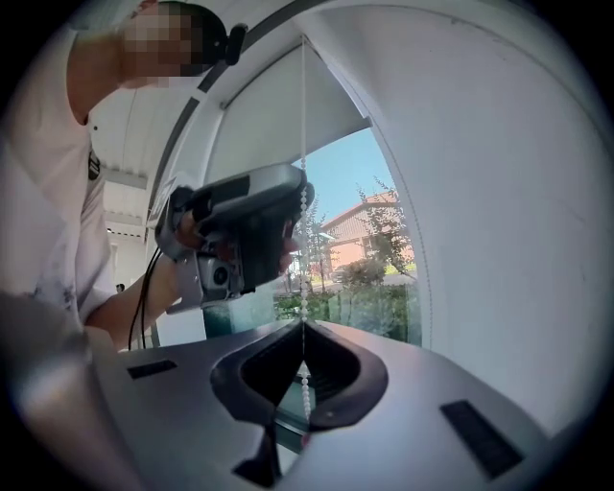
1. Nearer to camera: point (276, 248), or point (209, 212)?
point (209, 212)
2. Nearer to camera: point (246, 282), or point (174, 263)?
point (174, 263)
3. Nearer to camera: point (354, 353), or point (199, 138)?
point (354, 353)
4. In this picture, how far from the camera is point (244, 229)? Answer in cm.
14.3
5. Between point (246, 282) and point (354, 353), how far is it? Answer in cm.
12.8
